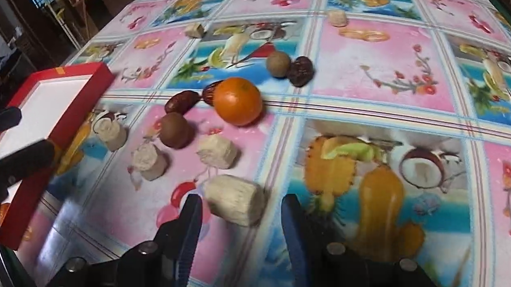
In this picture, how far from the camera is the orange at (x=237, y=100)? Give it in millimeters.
around 167 millimeters
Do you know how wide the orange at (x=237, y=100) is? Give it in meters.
around 0.04 meters
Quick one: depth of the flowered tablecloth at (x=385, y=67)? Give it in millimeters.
around 184 millimeters
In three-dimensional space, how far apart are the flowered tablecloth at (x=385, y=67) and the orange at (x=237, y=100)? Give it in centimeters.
around 13 centimeters
